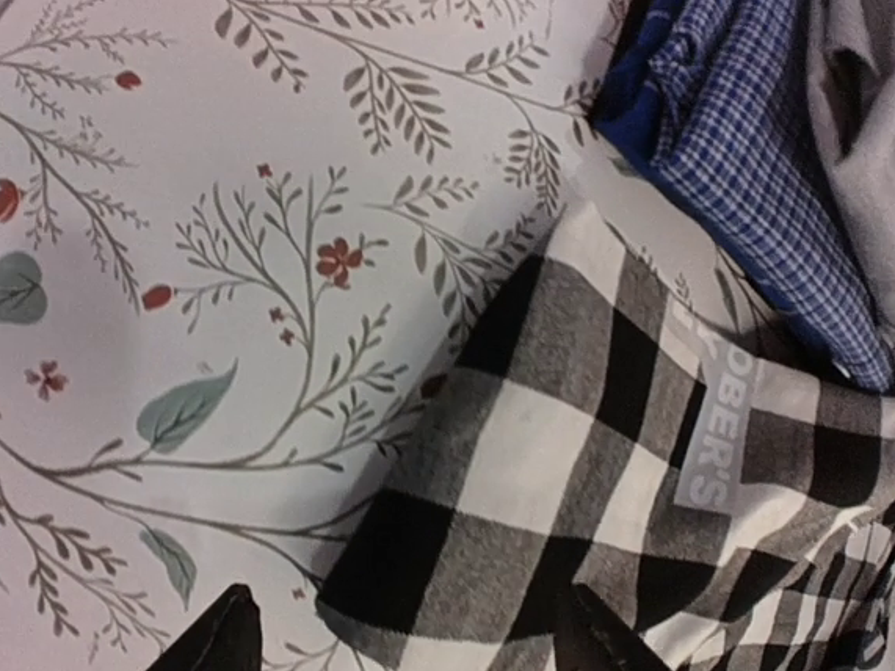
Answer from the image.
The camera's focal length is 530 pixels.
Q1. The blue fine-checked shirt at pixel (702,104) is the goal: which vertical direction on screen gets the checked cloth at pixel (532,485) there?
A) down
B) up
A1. B

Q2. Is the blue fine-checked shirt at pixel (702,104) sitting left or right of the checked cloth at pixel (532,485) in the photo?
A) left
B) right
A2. B

